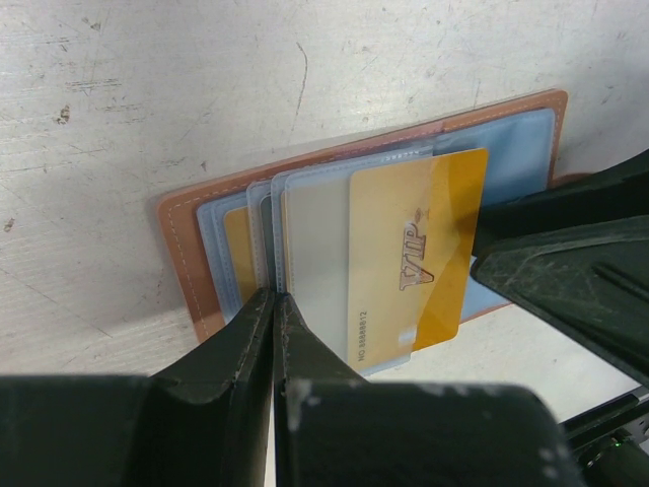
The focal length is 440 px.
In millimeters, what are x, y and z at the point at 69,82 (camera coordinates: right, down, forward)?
(-62, -39, 101)

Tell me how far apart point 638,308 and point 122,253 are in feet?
0.535

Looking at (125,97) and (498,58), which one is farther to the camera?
(498,58)

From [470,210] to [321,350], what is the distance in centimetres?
10.4

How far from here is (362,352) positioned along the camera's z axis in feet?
0.590

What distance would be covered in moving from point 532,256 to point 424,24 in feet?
0.261

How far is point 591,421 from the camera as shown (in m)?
0.410

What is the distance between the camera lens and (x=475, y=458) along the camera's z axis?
3.0 centimetres

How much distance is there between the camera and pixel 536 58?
6.46 inches

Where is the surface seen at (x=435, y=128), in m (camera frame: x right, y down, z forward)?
(0.039, -0.041, 0.159)

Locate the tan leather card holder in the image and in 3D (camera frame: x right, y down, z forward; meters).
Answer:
(187,244), at (-0.044, 0.000, 0.136)

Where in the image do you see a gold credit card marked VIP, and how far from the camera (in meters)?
(414, 255), 0.168 meters

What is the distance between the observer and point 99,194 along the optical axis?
11.7cm

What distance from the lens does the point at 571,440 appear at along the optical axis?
0.409m

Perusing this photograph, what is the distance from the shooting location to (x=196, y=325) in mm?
153

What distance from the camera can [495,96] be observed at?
0.164 meters

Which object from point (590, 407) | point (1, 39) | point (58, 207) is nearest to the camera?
point (1, 39)

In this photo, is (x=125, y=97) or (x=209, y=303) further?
(x=209, y=303)

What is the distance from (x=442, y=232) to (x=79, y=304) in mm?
129
